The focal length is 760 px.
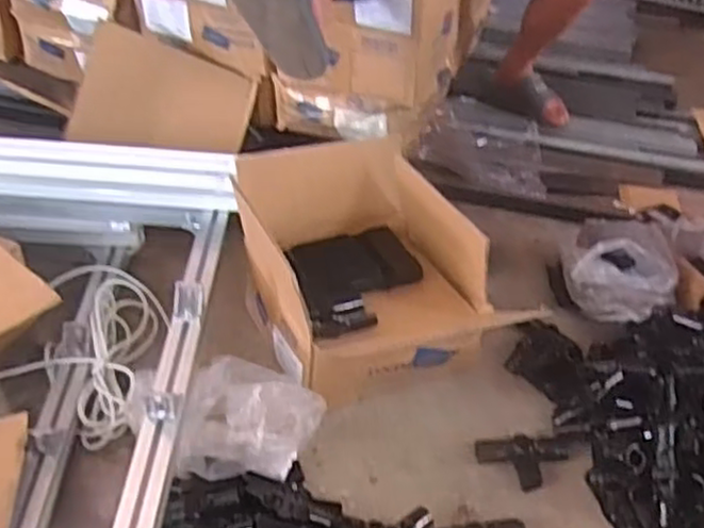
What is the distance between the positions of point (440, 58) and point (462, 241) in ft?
1.810

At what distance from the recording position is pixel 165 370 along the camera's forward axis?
0.983 meters

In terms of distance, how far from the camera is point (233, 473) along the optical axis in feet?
3.170

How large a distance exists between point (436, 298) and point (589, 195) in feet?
2.083

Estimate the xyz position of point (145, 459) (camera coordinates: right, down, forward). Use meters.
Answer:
(-0.233, 0.222, 0.863)

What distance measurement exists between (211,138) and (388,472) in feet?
2.660

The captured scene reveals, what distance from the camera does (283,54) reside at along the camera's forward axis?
116.9 centimetres

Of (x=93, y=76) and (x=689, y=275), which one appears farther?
(x=93, y=76)

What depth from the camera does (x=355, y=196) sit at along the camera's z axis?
134.5 cm

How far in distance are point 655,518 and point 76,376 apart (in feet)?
2.700

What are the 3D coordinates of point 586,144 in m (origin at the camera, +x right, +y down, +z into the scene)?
(0.571, -0.290, 1.841)

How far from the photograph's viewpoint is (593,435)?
1070 millimetres

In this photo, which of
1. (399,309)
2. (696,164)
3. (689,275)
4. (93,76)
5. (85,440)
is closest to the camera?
(85,440)

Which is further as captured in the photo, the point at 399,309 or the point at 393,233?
the point at 393,233

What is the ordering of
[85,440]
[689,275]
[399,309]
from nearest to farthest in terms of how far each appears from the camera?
[85,440]
[399,309]
[689,275]

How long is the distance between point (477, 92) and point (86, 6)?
97.0 centimetres

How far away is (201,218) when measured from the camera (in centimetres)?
130.7

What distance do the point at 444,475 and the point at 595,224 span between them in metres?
0.683

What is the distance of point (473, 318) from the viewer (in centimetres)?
121.0

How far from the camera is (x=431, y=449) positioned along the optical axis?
107.5 centimetres

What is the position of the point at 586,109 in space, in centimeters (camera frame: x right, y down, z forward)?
(63.6, -41.8, 205.9)

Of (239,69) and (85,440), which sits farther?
(239,69)

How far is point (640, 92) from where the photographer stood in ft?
7.036
